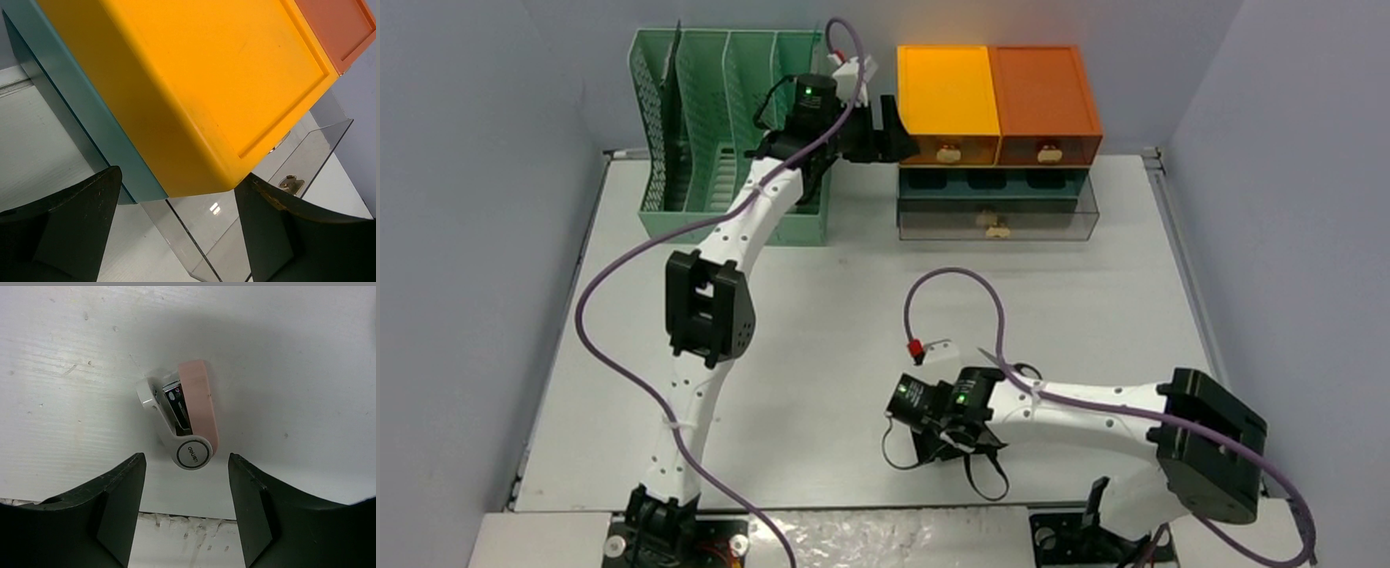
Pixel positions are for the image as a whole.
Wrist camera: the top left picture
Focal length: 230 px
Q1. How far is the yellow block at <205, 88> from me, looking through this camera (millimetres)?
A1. Somewhere near 123 mm.

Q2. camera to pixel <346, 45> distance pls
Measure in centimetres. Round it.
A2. About 23 cm.

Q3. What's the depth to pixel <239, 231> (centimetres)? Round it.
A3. Around 38 cm.

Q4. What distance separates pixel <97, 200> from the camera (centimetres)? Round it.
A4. Somewhere near 11 cm.

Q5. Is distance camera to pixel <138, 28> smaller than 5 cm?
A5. no

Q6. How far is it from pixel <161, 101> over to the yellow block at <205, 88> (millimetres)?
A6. Around 26 mm.

